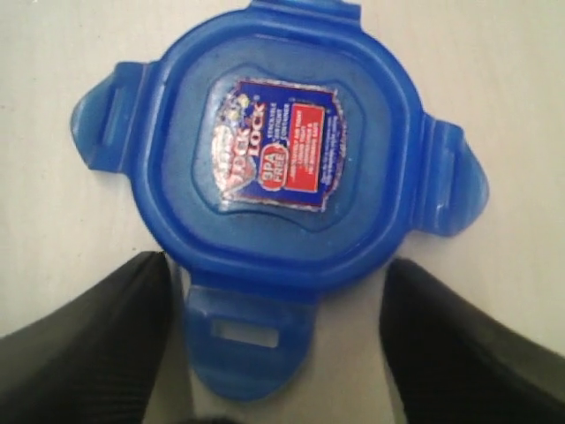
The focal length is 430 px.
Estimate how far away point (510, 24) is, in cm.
14.4
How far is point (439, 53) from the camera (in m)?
0.141
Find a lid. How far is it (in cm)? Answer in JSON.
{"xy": [283, 156], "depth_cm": 11.5}
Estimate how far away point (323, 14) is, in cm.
12.4
